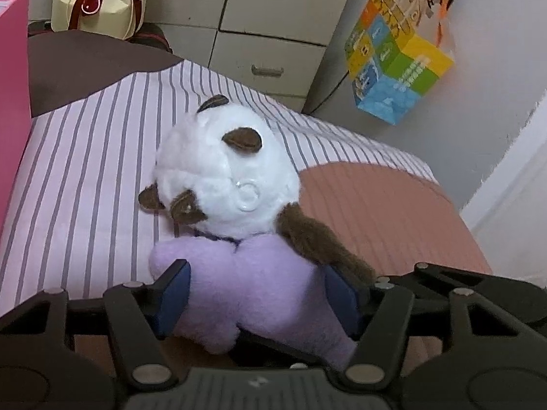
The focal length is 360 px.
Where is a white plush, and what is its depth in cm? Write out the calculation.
Position in the image: (242, 190)
Edge pixels: (170, 130), (279, 211)
Size in pixels = √((279 - 170)² + (211 - 130)²) = 136 px
Real size ≈ 7.0 cm
Distance from the camera = focal length · real size / size in pixels = 360 · 7.0 / 136 = 18.5 cm
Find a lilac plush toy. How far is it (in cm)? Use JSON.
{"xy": [255, 284], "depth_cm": 15.2}
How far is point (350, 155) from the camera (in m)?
0.33
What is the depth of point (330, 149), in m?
0.33
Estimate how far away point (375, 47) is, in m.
0.67
